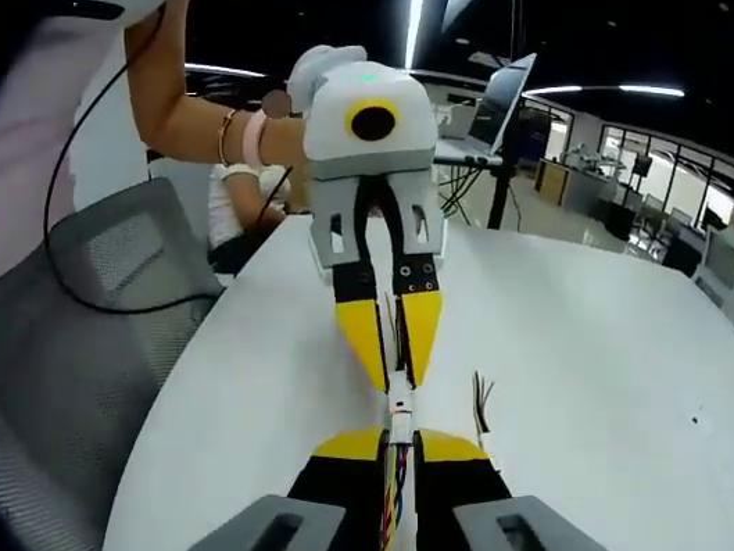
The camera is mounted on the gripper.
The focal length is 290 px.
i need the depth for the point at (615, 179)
361.0 cm, roughly.
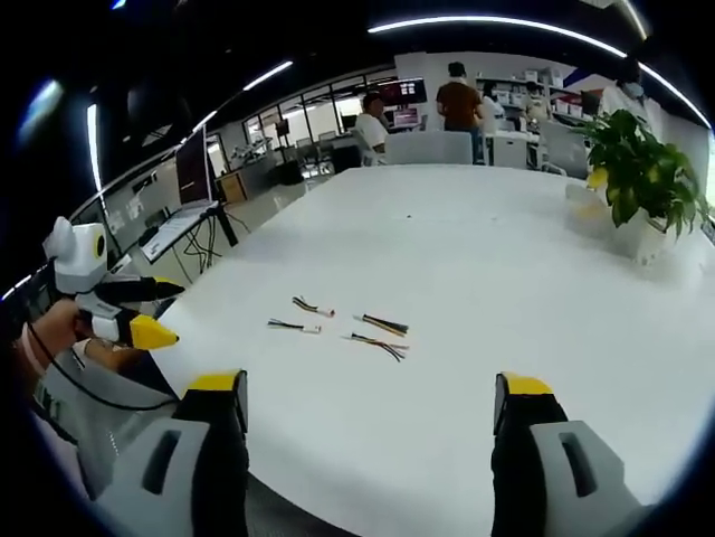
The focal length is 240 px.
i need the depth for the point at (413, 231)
50.8 cm, roughly.
